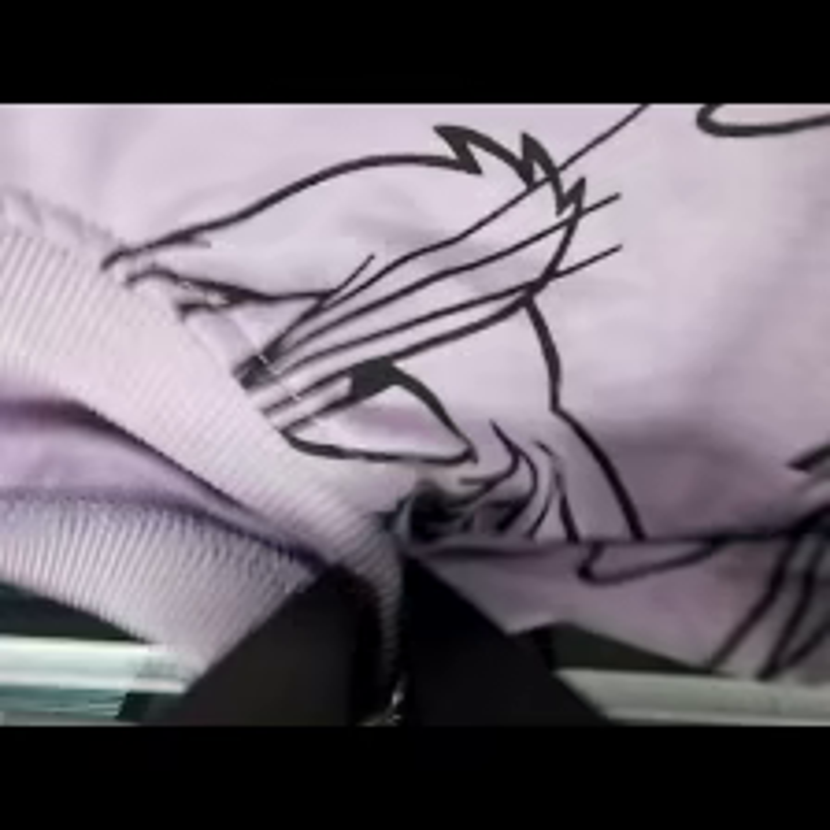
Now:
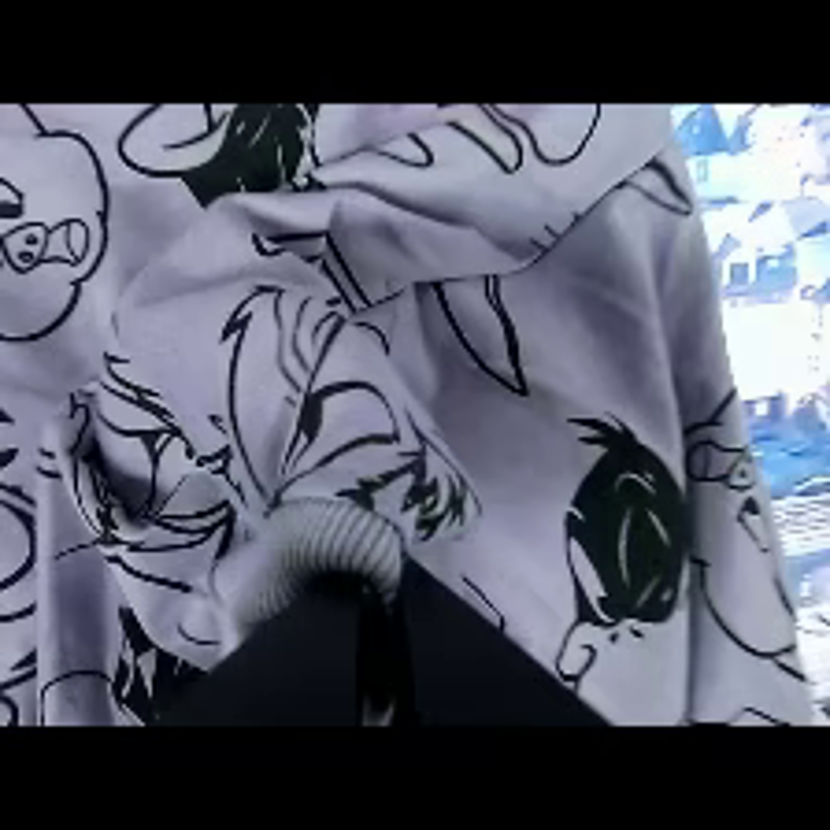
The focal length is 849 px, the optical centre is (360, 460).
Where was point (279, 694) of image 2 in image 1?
on the gripper
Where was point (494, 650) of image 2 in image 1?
on the gripper
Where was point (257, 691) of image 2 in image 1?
on the gripper
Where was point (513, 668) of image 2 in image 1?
on the gripper
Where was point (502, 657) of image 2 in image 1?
on the gripper
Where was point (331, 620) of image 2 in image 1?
on the gripper
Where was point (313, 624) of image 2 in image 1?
on the gripper
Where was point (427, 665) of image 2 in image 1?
on the gripper
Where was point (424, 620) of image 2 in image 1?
on the gripper
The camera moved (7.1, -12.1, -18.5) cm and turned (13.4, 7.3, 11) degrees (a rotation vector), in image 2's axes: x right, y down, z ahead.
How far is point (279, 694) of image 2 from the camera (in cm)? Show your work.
Same point in image 1: it moves with the camera, so can't triangulate
Depth ≈ 10.3 cm
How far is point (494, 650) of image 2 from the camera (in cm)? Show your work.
Same point in image 1: it moves with the camera, so can't triangulate
Depth ≈ 11.7 cm
